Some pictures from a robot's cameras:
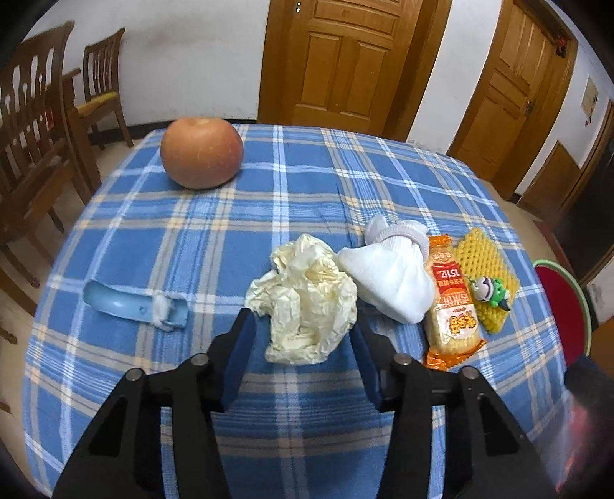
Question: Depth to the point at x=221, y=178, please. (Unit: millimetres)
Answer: I'd estimate 187 millimetres.

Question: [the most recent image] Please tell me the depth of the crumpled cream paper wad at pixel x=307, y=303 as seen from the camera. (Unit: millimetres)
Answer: Roughly 102 millimetres.

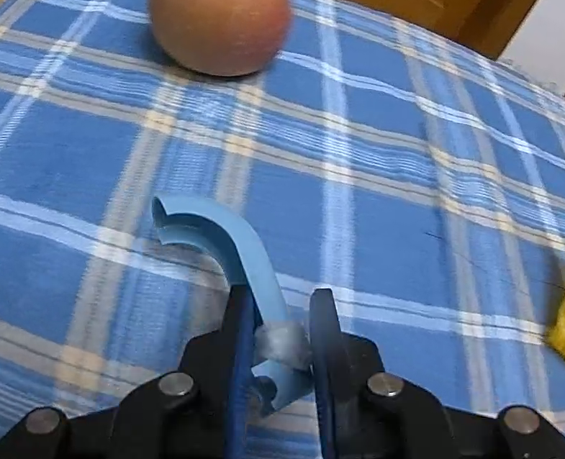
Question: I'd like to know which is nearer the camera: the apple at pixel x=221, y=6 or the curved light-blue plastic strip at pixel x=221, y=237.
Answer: The nearer one is the curved light-blue plastic strip.

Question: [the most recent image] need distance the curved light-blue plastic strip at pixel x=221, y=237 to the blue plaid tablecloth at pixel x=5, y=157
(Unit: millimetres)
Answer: Looks like 101 millimetres.

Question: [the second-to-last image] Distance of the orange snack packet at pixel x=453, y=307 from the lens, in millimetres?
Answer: The camera is 129 millimetres from the orange snack packet at pixel x=453, y=307.

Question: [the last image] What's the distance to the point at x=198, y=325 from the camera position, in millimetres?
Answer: It's 145 millimetres away.

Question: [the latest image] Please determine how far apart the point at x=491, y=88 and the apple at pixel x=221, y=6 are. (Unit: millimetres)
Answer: Around 246 millimetres, point to point.

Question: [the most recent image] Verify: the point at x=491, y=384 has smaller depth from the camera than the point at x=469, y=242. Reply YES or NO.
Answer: YES

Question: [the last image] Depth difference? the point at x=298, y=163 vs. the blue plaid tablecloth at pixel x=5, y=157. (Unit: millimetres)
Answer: By about 49 millimetres.

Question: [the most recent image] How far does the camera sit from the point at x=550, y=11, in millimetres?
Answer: Somewhere near 1210 millimetres.

